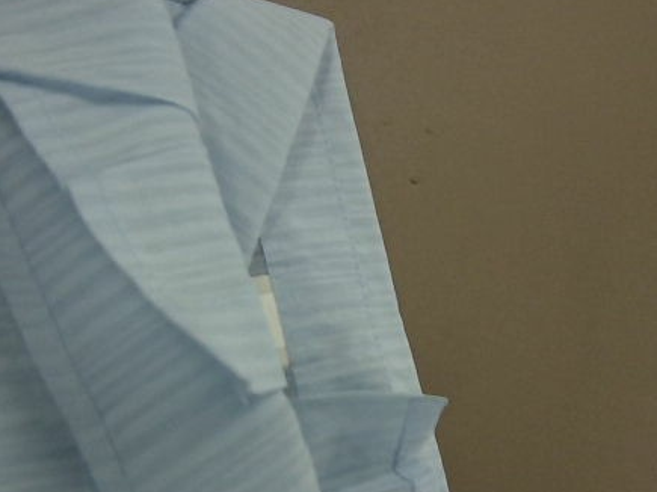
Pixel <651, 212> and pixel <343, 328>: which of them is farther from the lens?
pixel <651, 212>
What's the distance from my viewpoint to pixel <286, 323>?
7.4 inches
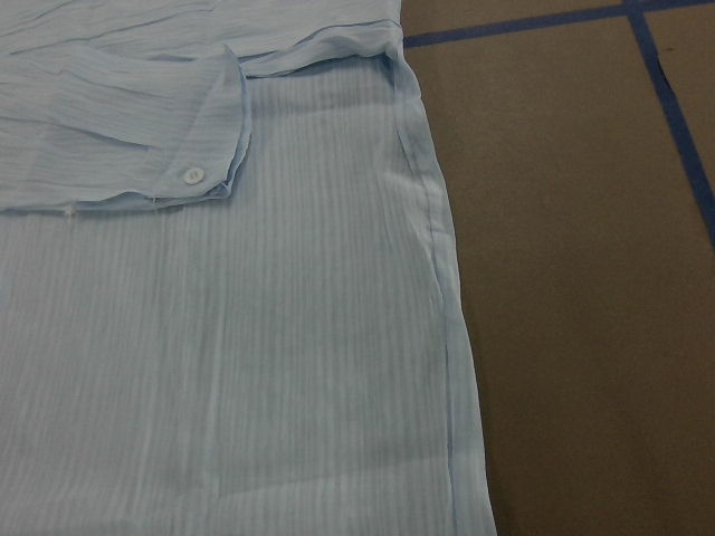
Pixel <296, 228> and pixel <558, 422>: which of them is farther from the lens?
pixel <296, 228>
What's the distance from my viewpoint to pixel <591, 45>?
12.7 inches
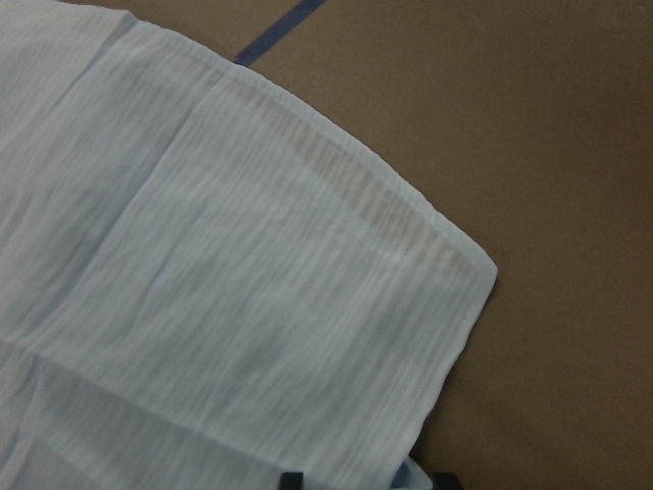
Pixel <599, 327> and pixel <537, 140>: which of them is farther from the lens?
pixel <537, 140>
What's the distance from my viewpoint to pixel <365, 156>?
7.8 inches
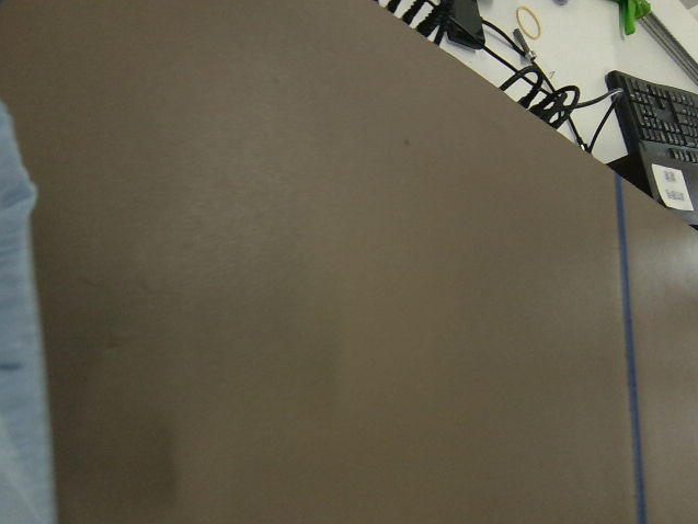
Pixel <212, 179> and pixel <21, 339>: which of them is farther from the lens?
pixel <212, 179>
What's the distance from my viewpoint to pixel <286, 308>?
8.1 inches
